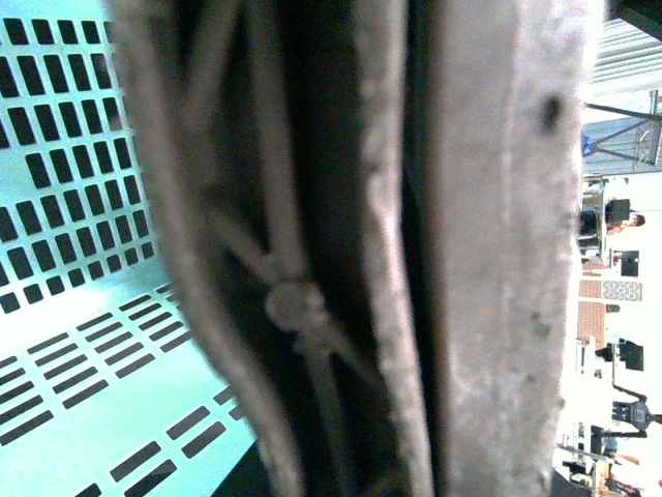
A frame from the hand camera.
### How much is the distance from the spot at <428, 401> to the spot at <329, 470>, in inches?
approximately 0.7 inches

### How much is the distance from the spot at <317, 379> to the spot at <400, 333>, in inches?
approximately 0.5 inches

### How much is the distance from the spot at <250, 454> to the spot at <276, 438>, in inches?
approximately 0.2 inches

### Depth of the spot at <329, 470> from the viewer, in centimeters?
approximately 6.1 centimeters

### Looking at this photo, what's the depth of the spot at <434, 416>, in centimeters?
approximately 5.7 centimeters

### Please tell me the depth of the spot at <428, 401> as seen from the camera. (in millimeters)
approximately 57 millimeters

